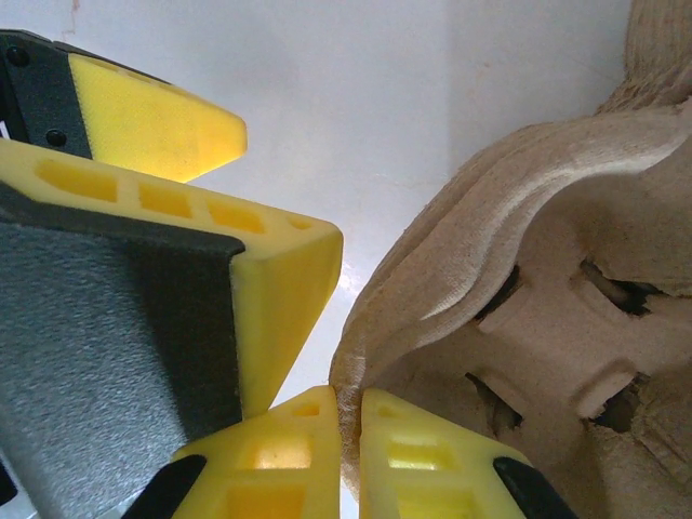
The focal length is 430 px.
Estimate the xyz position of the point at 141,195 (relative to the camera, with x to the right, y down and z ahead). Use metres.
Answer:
(-0.031, -0.010, 0.064)

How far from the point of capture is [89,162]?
2.56 inches

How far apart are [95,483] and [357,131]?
0.166 metres

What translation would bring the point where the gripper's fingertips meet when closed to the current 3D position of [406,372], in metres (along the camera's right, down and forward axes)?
(0.015, -0.004, 0.018)

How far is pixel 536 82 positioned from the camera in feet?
0.531

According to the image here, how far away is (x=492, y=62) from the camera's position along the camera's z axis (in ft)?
0.546

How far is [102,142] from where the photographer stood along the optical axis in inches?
5.98

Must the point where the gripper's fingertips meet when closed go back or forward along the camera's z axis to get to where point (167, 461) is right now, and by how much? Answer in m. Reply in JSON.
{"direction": "back", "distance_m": 0.026}

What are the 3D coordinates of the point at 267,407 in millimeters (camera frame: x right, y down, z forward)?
(-13, 26, 75)

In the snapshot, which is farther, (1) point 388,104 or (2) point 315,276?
(1) point 388,104

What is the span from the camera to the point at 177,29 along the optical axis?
0.726ft

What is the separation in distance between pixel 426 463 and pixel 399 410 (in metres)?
0.011

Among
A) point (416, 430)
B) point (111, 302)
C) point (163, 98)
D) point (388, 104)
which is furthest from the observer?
point (388, 104)

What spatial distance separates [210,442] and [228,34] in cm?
20.4

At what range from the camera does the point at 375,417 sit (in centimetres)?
7.7

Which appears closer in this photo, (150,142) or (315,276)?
(315,276)

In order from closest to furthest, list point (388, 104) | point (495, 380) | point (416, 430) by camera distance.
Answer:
point (416, 430)
point (495, 380)
point (388, 104)

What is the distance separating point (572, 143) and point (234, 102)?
179 mm

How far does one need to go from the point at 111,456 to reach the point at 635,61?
0.187 meters

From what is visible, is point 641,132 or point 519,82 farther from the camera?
point 519,82

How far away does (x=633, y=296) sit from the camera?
0.133 meters

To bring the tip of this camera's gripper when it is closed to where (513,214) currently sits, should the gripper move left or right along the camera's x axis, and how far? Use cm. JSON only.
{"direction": "right", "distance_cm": 3.1}

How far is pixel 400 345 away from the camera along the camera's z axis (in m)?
0.087

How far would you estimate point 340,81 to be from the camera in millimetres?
193

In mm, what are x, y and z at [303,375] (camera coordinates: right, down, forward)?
(-23, 65, 237)

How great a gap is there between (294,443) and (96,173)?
5.3 centimetres

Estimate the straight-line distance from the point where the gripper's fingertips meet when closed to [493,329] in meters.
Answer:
0.059
